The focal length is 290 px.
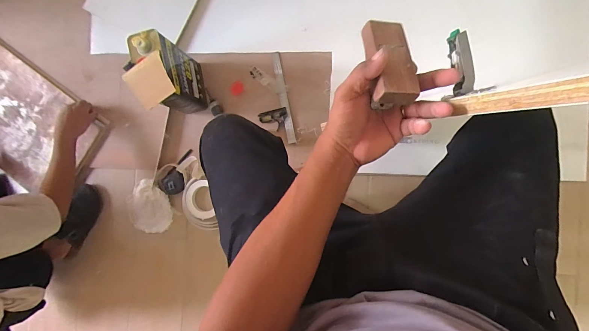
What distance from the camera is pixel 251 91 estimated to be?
980mm

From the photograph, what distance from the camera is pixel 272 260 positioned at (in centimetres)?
29.9

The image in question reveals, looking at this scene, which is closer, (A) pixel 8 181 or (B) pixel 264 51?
(B) pixel 264 51

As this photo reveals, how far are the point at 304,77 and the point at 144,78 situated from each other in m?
0.467

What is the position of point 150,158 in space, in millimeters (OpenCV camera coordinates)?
(-523, -24, 1069)

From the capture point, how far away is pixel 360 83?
328mm

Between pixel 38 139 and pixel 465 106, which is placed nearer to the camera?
pixel 465 106

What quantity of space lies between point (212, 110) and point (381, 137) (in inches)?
28.56

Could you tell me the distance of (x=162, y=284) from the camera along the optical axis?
1.164 metres

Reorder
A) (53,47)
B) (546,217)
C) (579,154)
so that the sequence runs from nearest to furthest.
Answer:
(546,217) → (579,154) → (53,47)

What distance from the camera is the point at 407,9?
3.110 feet

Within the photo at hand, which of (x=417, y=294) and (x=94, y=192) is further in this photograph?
(x=94, y=192)

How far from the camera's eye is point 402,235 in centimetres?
39.1

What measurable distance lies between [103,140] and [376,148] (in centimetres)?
108.7

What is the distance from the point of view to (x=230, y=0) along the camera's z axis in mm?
928

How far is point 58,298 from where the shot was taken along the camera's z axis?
999 millimetres

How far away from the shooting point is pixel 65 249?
0.983m

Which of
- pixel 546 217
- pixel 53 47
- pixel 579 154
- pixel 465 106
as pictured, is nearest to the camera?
pixel 465 106

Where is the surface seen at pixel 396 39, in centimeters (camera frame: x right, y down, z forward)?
(12.0, -14.8, 34.5)

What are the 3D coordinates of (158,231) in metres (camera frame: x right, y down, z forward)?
(-0.478, 0.231, 1.031)

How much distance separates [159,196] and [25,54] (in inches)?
27.75

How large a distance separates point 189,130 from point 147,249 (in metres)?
0.514

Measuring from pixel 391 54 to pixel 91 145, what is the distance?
1.078 meters
